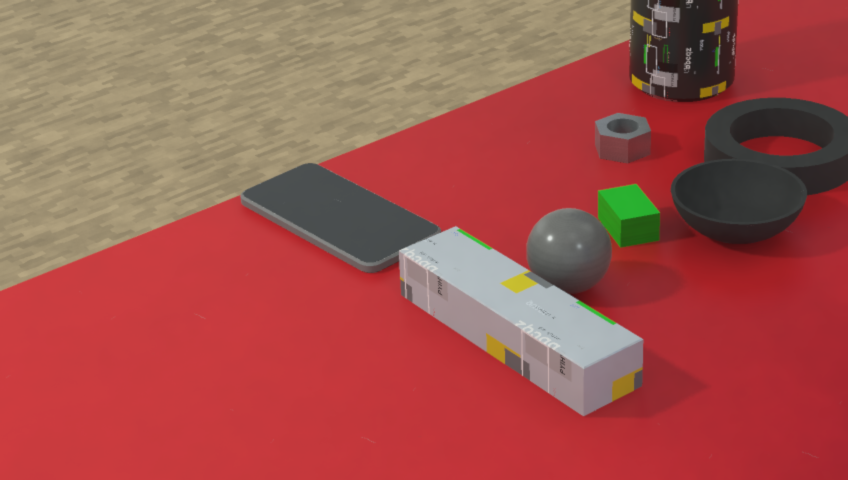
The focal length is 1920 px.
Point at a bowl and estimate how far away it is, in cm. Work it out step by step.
Position in the image: (738, 199)
Edge pixels: (673, 201), (804, 201)
Apparent span = 804 − 673 = 131 px
Actual span ≈ 9.2 cm
Depth = focal length × actual span ÷ apparent span = 1920 × 9.2 ÷ 131 = 134.8 cm
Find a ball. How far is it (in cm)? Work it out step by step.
Position in the image: (569, 250)
Edge pixels: (534, 227), (607, 270)
Apparent span = √((607 − 534)² + (270 − 227)²) = 85 px
Actual span ≈ 5.5 cm
Depth = focal length × actual span ÷ apparent span = 1920 × 5.5 ÷ 85 = 124.2 cm
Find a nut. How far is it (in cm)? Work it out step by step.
Position in the image: (622, 138)
Edge pixels: (595, 138), (650, 138)
Apparent span = 650 − 595 = 55 px
Actual span ≈ 4.1 cm
Depth = focal length × actual span ÷ apparent span = 1920 × 4.1 ÷ 55 = 143.1 cm
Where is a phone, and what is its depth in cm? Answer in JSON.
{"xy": [338, 216], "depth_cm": 136.3}
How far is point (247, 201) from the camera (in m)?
1.389
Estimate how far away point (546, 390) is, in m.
1.180
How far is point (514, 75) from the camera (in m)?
3.129
